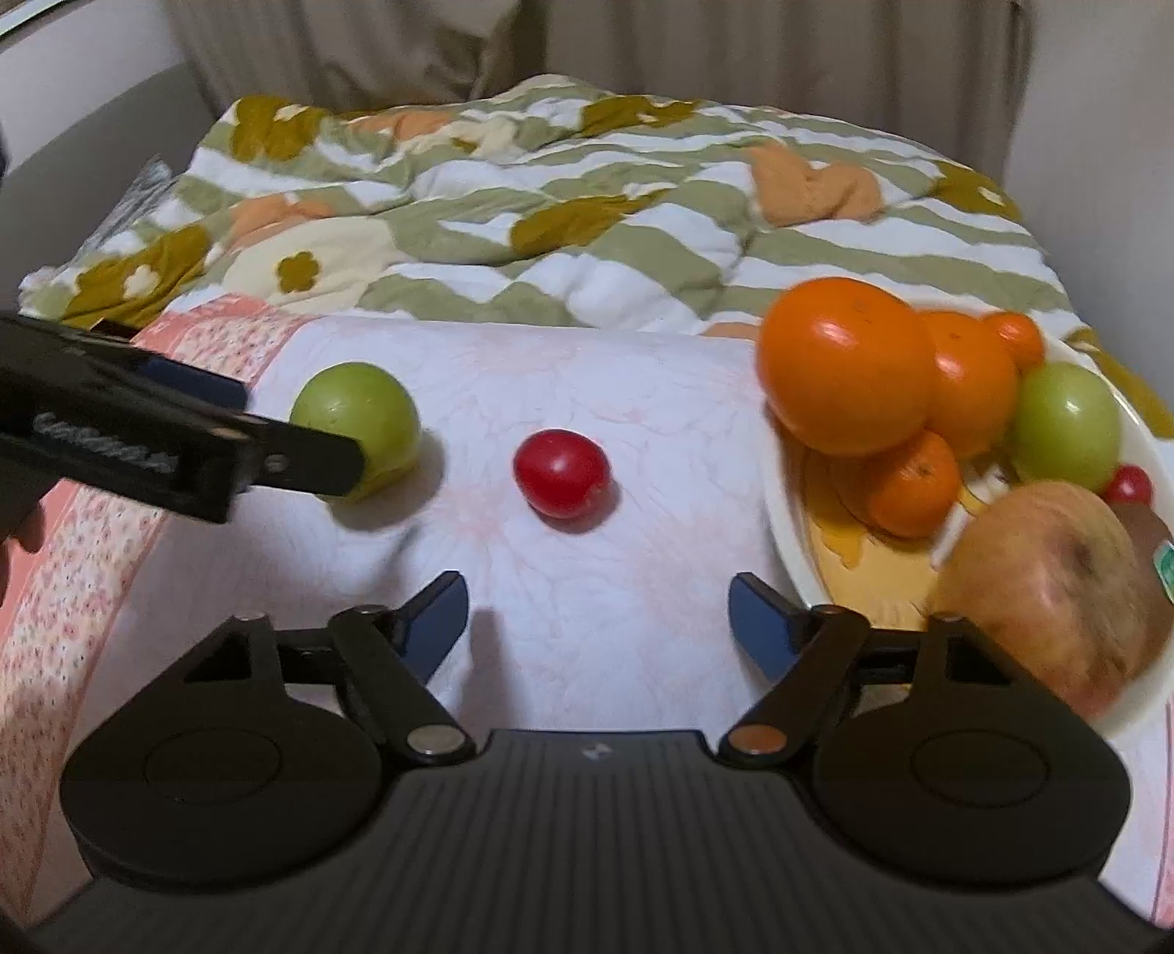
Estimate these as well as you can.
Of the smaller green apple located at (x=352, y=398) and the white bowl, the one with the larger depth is the smaller green apple.
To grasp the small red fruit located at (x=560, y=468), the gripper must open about 0.034 m.
